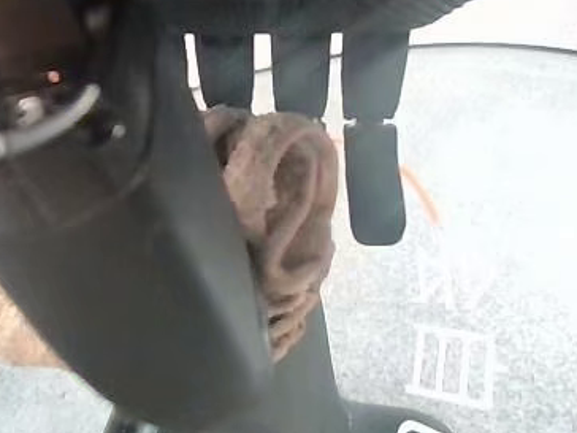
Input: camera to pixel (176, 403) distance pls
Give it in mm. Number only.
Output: 90
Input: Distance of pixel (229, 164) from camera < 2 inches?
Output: No.
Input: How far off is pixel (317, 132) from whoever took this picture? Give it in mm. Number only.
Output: 96
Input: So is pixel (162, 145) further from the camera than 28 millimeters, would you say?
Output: Yes.
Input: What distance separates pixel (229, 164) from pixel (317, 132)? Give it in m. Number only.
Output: 0.020
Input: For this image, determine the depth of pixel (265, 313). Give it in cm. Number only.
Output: 9.7
